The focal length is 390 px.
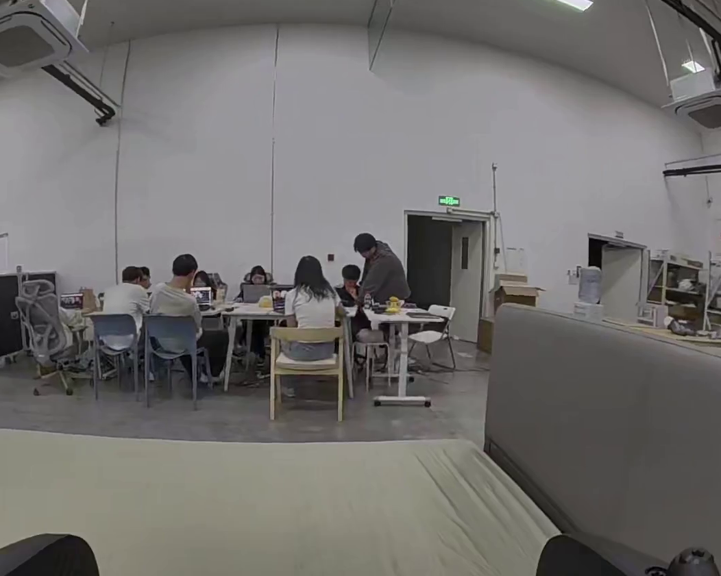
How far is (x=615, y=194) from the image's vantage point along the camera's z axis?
6979 millimetres

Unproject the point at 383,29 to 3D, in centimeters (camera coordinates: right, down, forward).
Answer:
(43.6, -388.6, 510.3)

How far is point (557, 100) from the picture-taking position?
665.6 cm

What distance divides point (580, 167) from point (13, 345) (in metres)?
10.051

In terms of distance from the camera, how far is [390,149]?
243.31 inches

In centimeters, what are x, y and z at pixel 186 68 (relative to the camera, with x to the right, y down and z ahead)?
(-276.6, -384.6, 559.2)

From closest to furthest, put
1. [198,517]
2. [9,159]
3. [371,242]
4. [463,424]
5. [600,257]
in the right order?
1. [198,517]
2. [463,424]
3. [371,242]
4. [9,159]
5. [600,257]

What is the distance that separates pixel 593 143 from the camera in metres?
6.827

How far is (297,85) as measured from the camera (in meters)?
5.908

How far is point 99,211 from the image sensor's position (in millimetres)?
5432

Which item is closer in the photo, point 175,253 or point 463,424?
point 463,424

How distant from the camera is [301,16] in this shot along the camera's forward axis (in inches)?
222.97

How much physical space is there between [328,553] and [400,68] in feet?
23.173

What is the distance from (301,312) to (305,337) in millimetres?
208

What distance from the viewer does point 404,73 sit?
6.187 m

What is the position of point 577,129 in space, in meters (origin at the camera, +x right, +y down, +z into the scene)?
(4.305, -3.269, 6.752)

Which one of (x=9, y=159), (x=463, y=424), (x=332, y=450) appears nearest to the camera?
(x=332, y=450)

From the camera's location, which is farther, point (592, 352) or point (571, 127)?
point (571, 127)

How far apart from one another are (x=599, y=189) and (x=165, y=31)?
8.478m

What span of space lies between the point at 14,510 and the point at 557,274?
25.442 feet

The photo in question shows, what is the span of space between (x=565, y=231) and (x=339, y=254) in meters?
4.280

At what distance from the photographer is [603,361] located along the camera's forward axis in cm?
74.2

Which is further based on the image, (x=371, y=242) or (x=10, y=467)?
(x=371, y=242)
